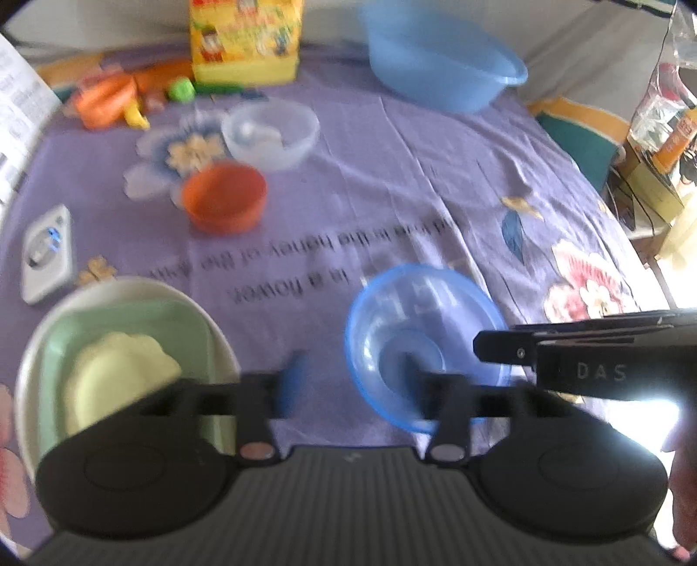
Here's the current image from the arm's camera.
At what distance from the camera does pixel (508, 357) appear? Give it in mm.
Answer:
Roughly 161 mm.
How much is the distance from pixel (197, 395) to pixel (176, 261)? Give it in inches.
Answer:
~7.0 in
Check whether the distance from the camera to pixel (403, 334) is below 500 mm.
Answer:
Yes
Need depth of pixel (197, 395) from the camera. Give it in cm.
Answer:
Roughly 7.9 cm from the viewpoint.
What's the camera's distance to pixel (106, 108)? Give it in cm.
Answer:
Approximately 27.6 cm.
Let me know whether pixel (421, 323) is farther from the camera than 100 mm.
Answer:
Yes
